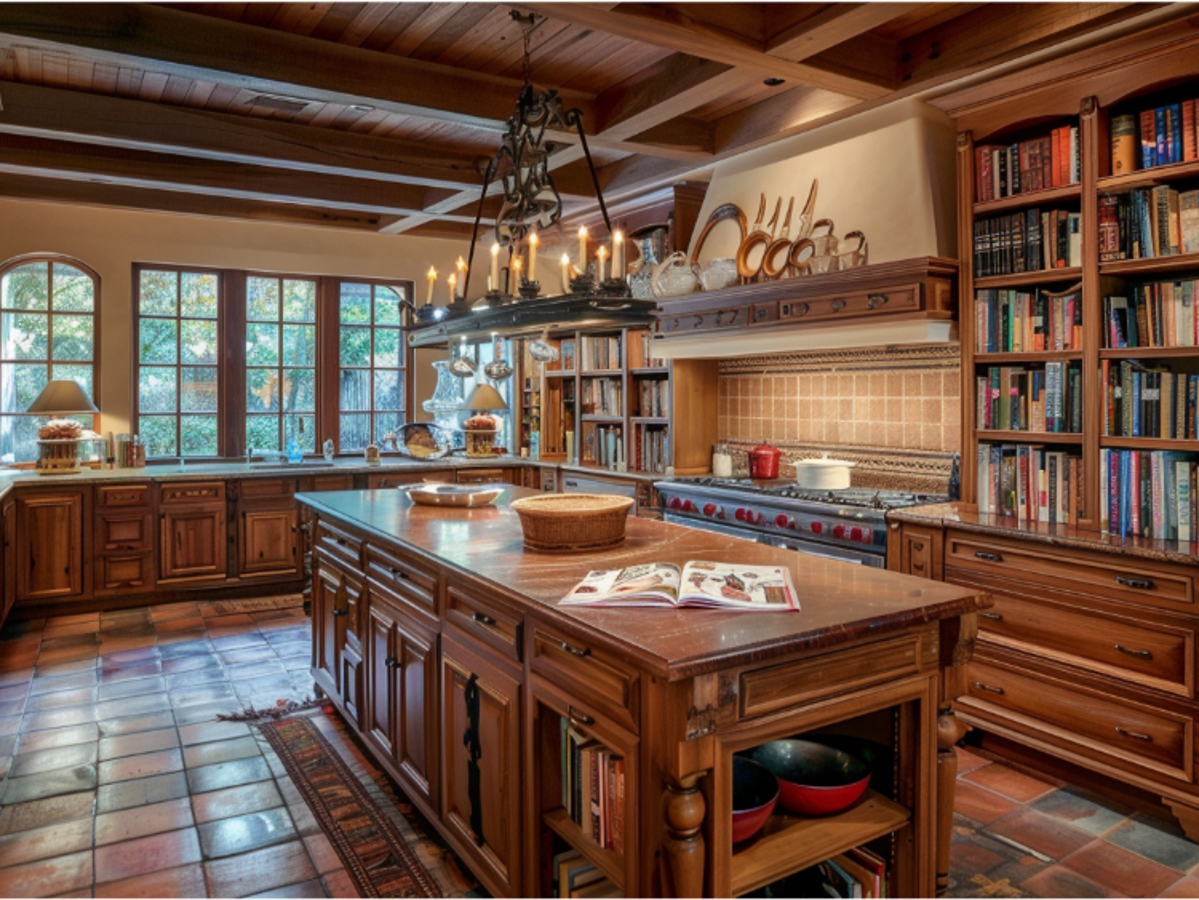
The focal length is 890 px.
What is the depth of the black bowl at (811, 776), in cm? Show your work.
Endpoints: (751, 755), (870, 779)
Actual span ~ 29.7 cm
Apparent span = sqrt((870 - 751)**2 + (779 - 755)**2) = 121 px
Distance = focal length * actual span / apparent span = 890 * 29.7 / 121 = 218.5 cm
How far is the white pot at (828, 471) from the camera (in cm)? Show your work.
Endpoints: (795, 463), (854, 465)
Actual span ~ 30.6 cm
Apparent span = sqrt((854 - 795)**2 + (465 - 463)**2) = 59 px
Distance = focal length * actual span / apparent span = 890 * 30.6 / 59 = 461.6 cm
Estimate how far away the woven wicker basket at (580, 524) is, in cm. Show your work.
Endpoints: (510, 504), (634, 504)
Actual span ~ 38.9 cm
Apparent span = 634 - 510 = 124 px
Distance = focal length * actual span / apparent span = 890 * 38.9 / 124 = 279.2 cm
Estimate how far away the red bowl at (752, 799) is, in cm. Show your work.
Endpoints: (742, 755), (742, 842)
Actual span ~ 20.3 cm
Apparent span = 842 - 755 = 87 px
Distance = focal length * actual span / apparent span = 890 * 20.3 / 87 = 207.7 cm
